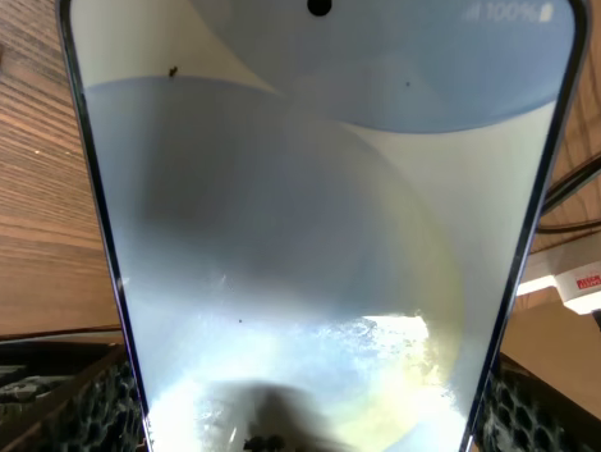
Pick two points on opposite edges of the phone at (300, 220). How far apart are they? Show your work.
True size ≈ 7.5 cm
Edge pixels: (100, 220), (536, 220)
Apparent size = 536 - 100 = 436 px
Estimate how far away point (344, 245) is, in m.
0.073
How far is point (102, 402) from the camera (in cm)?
7.4
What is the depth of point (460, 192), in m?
0.068
